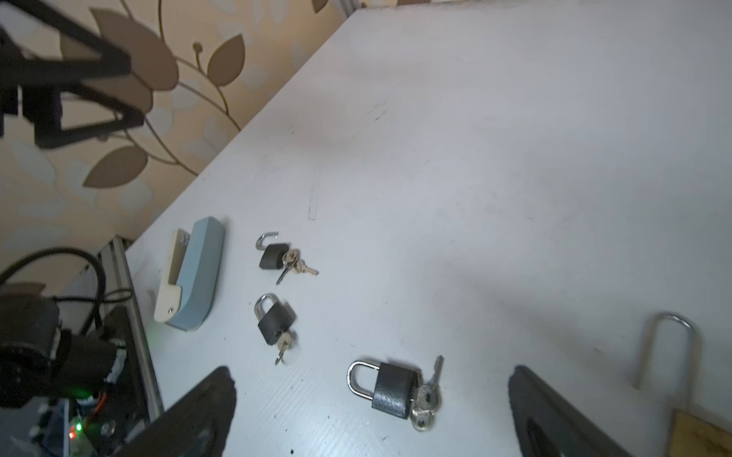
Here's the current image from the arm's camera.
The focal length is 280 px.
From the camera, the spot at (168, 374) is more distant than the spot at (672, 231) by 142 millimeters.
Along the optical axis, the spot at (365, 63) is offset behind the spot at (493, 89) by 173 millimeters.
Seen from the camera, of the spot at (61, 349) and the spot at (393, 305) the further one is the spot at (61, 349).
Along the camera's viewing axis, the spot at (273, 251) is 349 millimeters out.
